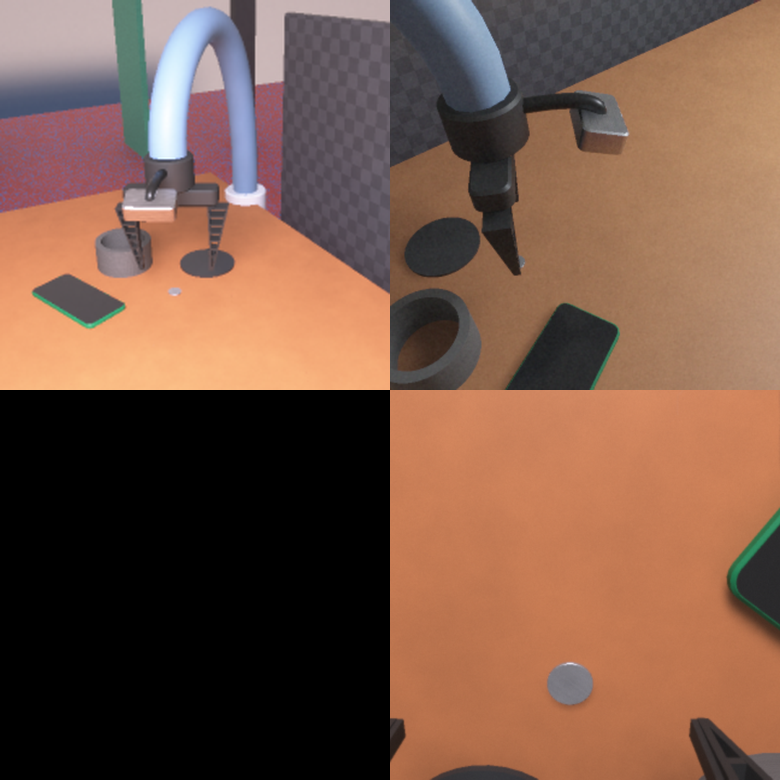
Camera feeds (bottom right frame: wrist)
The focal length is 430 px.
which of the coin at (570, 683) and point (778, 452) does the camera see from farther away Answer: coin at (570, 683)
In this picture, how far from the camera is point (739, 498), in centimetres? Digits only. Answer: 18.1
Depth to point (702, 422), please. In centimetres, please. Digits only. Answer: 17.2
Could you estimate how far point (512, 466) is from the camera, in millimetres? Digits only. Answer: 177
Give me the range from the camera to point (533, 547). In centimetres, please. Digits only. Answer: 18.6
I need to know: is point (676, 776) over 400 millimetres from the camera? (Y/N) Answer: N
